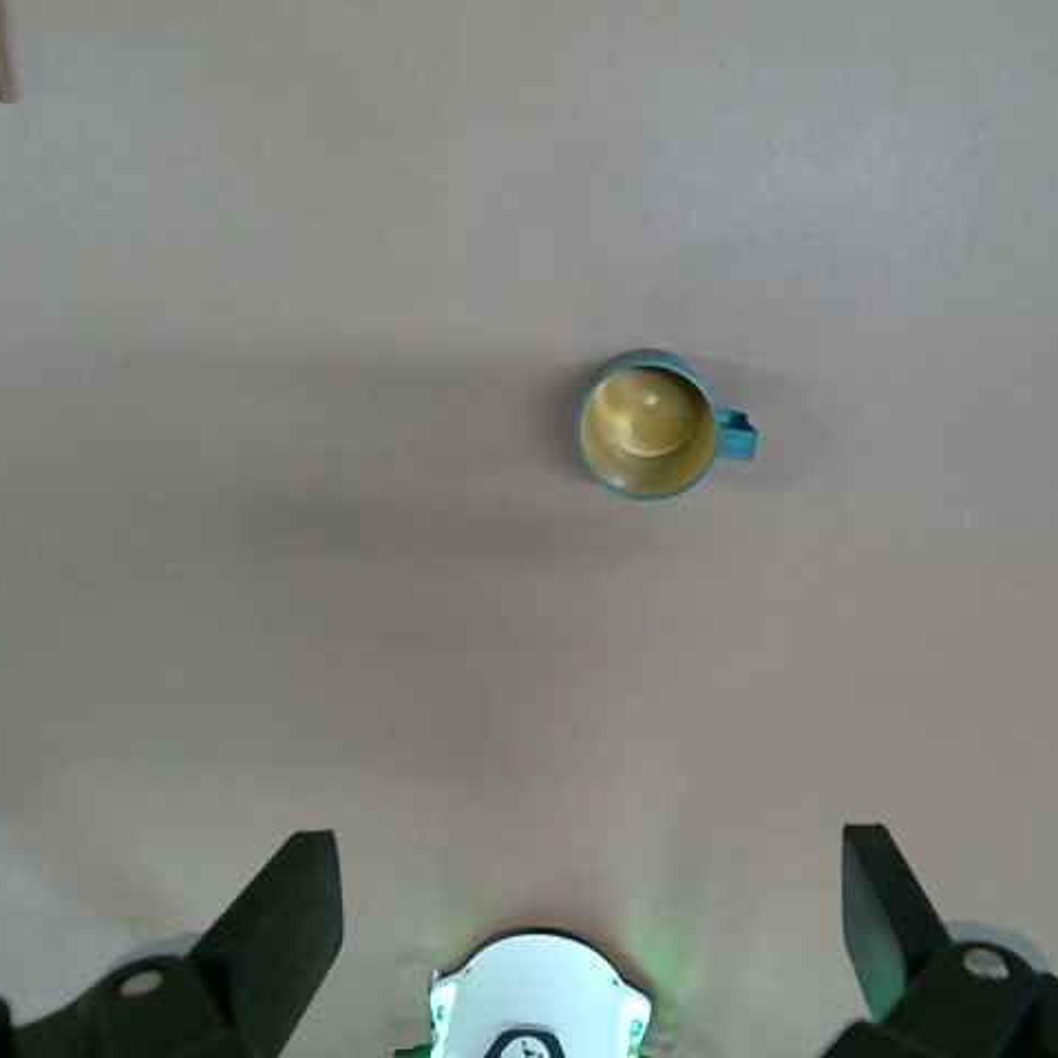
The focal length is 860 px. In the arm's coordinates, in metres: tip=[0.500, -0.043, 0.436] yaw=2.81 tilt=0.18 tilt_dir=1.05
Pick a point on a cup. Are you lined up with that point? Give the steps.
Cup: pixel (650, 429)
Going straight down, the gripper lands at: (646, 431)
Gap right in the picture ≈ 0.003 m
Gap up in the picture ≈ 0.001 m
Picture right, in the arm's axes = (cos(yaw), sin(yaw)) = (cos(2.81), sin(2.81)) = (-0.946, 0.326)
Picture up, in the arm's axes = (-sin(yaw), cos(yaw)) = (-0.326, -0.946)
Move = gap right × picture right + gap up × picture up = 0.003 × (-0.946, 0.326) + 0.001 × (-0.326, -0.946) = (-0.003, 0.000) m
Target = tip + move = (0.500, -0.043) + (-0.003, 0.000) = (0.497, -0.043) m
Distance to move = √((-0.003)² + 0.000²) = 0.003 m
Lined up (within 0.02 m)? 0.003 < 0.02, so yes
